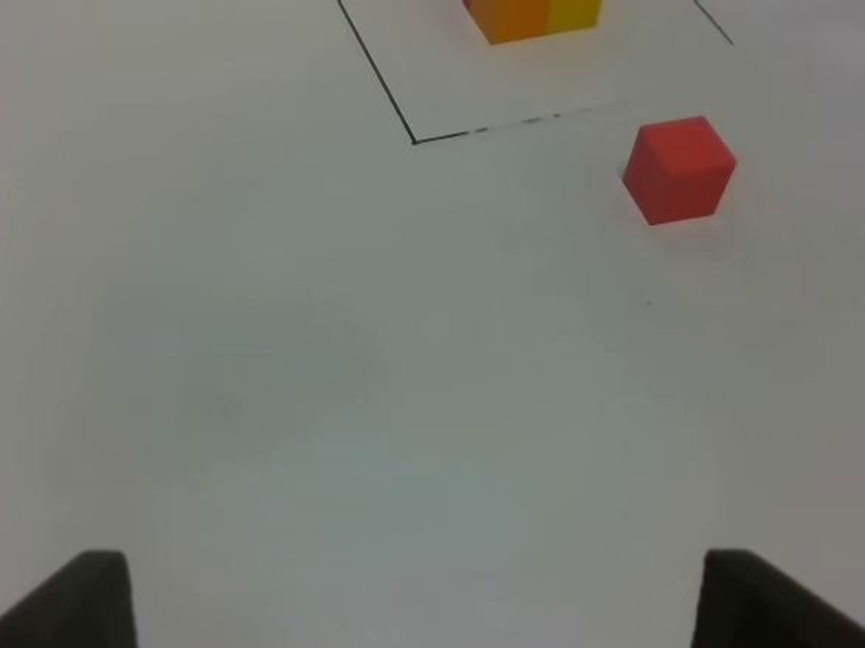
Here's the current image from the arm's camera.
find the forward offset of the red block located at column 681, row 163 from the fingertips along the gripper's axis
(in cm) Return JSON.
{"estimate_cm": 37.4}

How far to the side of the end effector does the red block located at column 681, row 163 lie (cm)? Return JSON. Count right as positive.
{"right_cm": 14.7}

